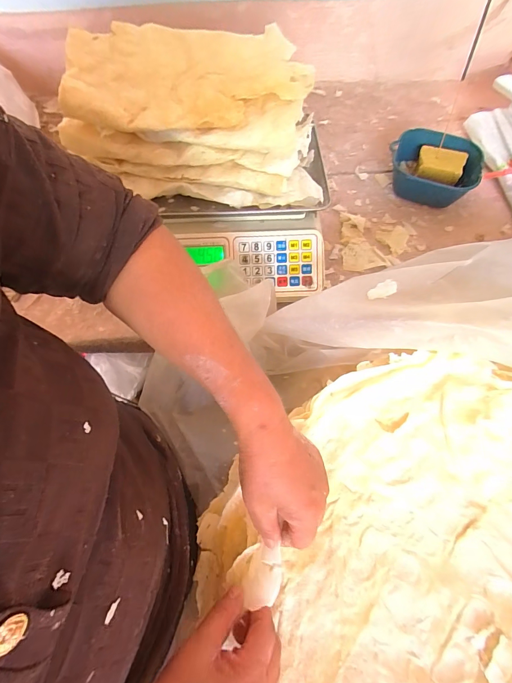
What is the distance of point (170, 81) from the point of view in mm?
407

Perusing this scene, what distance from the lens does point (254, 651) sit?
24.8cm

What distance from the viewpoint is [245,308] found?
0.384 m

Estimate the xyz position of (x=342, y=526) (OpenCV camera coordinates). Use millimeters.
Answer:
(93, 197, 355)

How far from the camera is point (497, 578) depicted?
1.132 feet

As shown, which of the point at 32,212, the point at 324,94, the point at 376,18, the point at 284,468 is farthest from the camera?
the point at 324,94

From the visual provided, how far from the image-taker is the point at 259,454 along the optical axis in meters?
0.249

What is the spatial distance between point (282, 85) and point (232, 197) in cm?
14.3

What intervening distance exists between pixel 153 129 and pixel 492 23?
2.649 feet

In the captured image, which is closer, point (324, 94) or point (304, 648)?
point (304, 648)

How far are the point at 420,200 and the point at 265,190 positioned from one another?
0.310 meters

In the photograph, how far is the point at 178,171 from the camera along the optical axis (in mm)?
439

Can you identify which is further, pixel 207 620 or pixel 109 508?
pixel 207 620

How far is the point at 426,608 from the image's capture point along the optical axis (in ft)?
1.086

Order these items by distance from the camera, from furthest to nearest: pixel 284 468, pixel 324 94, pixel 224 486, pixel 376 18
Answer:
pixel 324 94, pixel 376 18, pixel 224 486, pixel 284 468

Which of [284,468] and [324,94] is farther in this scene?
[324,94]

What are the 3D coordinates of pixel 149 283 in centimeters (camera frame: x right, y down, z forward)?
(-8.1, -4.4, 25.3)

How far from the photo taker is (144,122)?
39.0cm

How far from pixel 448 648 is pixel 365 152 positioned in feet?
2.499

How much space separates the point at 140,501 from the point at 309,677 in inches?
9.14

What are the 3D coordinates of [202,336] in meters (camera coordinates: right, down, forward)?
(-0.041, -0.004, 0.256)

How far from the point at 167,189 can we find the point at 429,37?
27.47 inches

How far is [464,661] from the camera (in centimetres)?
31.2
